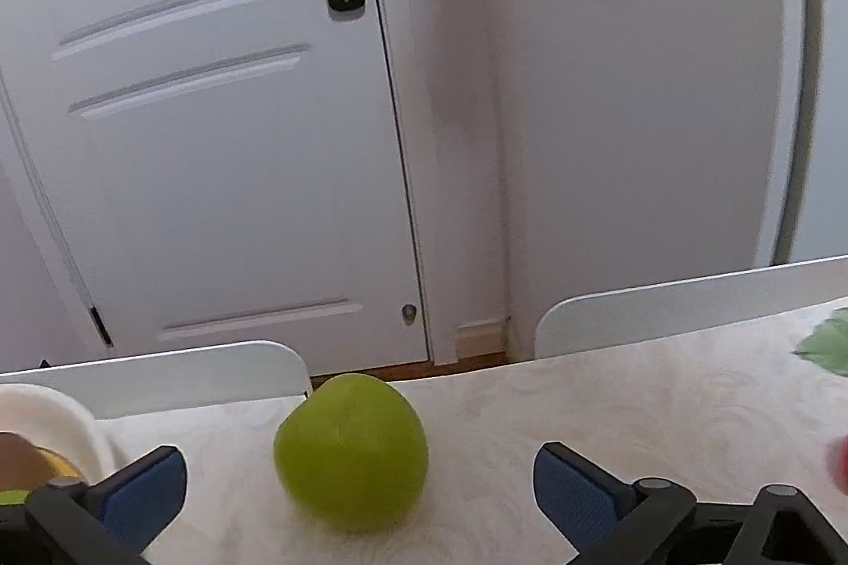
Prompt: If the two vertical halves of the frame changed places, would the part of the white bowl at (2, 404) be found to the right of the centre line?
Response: yes

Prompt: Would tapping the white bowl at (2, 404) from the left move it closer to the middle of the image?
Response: yes

